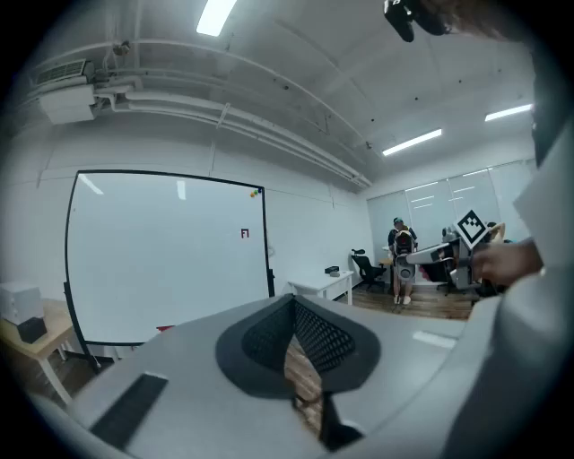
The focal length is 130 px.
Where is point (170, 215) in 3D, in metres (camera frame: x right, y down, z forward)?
(-0.602, -0.067, 0.563)

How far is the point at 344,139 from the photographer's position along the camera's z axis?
9.449 feet

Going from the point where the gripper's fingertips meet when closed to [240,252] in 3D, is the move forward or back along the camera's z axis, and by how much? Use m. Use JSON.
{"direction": "forward", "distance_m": 0.670}

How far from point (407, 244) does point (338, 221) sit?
2883 millimetres

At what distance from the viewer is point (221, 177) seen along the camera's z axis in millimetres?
1648

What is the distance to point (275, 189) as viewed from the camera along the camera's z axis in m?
2.14

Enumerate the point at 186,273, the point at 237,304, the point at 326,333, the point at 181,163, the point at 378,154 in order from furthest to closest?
the point at 378,154 → the point at 181,163 → the point at 237,304 → the point at 186,273 → the point at 326,333

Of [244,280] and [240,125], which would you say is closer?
[244,280]

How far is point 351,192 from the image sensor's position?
11.862 feet

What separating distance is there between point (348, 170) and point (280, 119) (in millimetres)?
1719

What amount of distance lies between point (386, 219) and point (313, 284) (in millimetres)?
2842

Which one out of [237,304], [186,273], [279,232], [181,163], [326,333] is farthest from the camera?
[279,232]

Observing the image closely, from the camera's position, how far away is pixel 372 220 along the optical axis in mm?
3416

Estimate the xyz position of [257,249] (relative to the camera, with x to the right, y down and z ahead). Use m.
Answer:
(-0.198, 0.135, 0.853)

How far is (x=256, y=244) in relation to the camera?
85.1 centimetres

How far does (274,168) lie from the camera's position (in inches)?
86.33

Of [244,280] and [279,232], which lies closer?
[244,280]

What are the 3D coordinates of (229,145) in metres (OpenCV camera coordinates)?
(-0.892, -1.251, 1.752)

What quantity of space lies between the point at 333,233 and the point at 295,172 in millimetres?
1471

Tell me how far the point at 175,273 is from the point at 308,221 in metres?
2.15

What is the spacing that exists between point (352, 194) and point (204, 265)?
4006 mm

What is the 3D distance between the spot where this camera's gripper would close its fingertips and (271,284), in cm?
83.7

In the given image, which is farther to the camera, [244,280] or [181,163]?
[181,163]

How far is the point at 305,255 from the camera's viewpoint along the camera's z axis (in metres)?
2.27

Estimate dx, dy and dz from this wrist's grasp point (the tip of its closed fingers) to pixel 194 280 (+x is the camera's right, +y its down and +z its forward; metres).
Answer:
(-0.497, 0.214, 0.484)

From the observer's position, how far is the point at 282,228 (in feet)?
6.84

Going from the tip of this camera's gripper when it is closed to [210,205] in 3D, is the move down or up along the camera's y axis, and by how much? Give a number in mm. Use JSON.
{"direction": "up", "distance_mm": 184}
